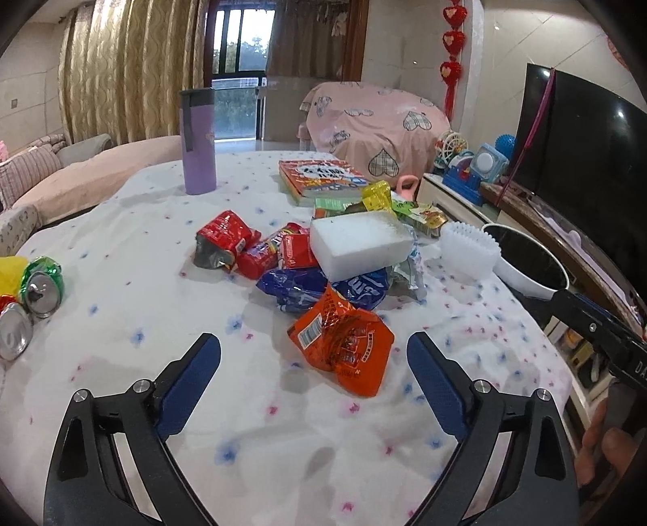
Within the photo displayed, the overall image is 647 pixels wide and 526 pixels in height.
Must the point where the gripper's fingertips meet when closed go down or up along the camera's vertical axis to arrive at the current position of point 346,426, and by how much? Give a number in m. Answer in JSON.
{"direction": "down", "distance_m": 0.075}

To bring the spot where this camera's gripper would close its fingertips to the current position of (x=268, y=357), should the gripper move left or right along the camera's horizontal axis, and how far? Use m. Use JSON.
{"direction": "left", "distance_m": 0.033}

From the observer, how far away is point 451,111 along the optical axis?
50.85 inches

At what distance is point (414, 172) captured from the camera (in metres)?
1.47

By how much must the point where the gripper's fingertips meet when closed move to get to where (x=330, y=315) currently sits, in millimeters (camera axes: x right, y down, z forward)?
(13, -3, 27)

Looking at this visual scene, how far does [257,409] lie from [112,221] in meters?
0.38

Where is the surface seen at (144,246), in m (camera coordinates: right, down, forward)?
(-0.220, -0.026, 0.278)

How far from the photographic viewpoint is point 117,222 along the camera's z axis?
31.5cm

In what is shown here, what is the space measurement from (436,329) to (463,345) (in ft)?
0.11

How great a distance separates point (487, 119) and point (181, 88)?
2330mm

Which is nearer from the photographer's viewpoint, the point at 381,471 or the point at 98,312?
the point at 381,471

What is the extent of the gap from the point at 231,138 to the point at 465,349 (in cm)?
390.1

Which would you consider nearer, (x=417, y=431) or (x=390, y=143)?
(x=417, y=431)

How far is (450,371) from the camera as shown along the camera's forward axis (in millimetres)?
75

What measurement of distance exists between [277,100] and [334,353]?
3.68m

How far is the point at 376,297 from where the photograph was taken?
0.629ft

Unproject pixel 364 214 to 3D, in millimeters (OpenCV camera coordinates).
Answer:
(48, -45, 213)

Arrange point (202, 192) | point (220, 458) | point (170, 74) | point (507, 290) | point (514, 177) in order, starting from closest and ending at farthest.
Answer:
1. point (220, 458)
2. point (507, 290)
3. point (202, 192)
4. point (514, 177)
5. point (170, 74)

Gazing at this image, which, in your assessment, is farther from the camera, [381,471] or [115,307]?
[115,307]

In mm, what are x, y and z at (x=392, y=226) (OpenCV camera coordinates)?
(70, -33, 205)

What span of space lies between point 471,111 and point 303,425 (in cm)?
189.2

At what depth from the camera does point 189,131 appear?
0.33 meters

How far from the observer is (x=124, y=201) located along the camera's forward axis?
370 millimetres

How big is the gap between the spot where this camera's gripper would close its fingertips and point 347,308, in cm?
4.2

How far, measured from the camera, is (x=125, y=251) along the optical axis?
0.875ft

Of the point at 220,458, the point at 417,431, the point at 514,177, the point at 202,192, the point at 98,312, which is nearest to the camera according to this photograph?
the point at 220,458

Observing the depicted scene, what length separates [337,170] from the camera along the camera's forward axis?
19.24 inches
